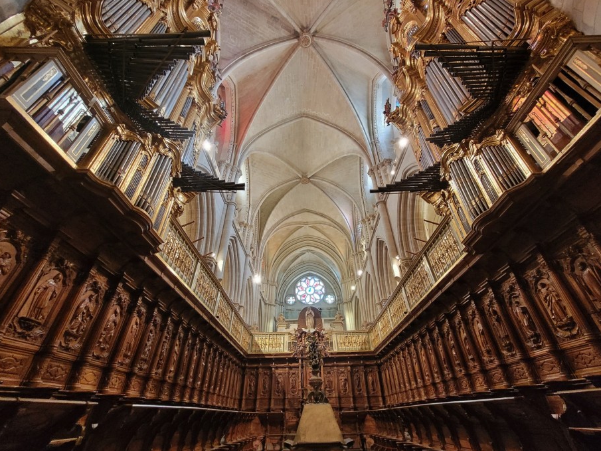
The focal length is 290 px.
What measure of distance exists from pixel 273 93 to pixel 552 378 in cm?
1758

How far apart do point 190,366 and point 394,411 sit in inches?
251

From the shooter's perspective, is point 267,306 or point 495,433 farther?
point 267,306

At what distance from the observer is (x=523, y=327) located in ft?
15.3

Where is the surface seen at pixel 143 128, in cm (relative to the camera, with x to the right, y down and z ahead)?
(-314, -194, 585)

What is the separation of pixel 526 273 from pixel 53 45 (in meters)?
8.02

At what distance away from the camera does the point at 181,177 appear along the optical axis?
6.85 meters

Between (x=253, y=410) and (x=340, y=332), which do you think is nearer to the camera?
(x=253, y=410)

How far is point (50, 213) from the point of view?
3.88 m

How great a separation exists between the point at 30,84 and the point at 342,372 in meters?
14.0

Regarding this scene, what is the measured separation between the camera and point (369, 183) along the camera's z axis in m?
18.6

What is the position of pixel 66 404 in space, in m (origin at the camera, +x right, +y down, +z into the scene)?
(-2.12, 1.63, 2.62)

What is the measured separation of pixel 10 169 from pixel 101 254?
1.69m

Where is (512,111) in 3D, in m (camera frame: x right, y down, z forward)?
(3.87, -2.08, 5.17)

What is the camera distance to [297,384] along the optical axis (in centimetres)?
1304

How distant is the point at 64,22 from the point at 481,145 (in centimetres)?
711

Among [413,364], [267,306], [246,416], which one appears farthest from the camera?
[267,306]

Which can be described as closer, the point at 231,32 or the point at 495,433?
the point at 495,433

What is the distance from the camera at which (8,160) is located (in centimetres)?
325

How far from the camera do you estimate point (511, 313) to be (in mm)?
4895

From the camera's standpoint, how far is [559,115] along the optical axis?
4029 millimetres

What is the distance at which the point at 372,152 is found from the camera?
53.9 ft

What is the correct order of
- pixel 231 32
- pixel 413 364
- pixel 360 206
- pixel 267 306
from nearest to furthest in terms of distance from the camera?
pixel 413 364, pixel 231 32, pixel 360 206, pixel 267 306
